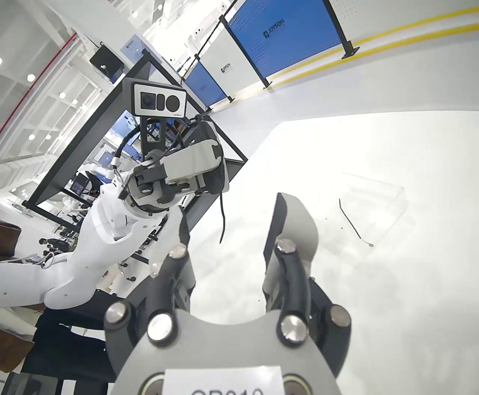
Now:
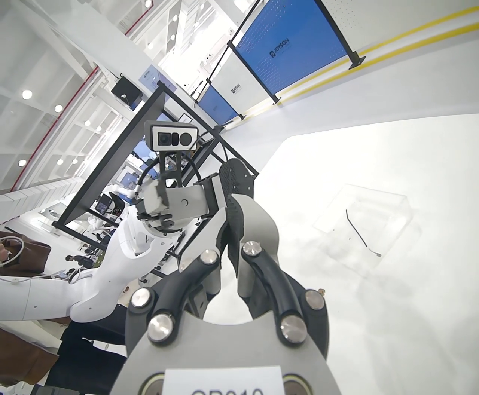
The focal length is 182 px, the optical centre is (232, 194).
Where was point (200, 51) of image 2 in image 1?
[189, 25]
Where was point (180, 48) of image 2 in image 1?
[167, 20]
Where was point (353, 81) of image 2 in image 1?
[347, 71]
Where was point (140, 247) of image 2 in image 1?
[119, 231]
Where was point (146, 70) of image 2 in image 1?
[129, 40]
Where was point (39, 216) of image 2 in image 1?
[10, 196]
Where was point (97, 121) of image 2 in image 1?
[73, 93]
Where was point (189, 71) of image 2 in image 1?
[176, 45]
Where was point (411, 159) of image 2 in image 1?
[407, 151]
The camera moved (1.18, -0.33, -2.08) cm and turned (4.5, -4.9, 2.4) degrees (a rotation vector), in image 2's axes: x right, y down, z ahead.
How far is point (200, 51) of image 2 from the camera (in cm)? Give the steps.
In image 1: (189, 25)
Lens distortion: too large to triangulate
Estimated depth ≈ 490.4 cm
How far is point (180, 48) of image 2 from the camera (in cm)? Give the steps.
In image 1: (167, 20)
Lens distortion: too large to triangulate
Estimated depth ≈ 472.5 cm
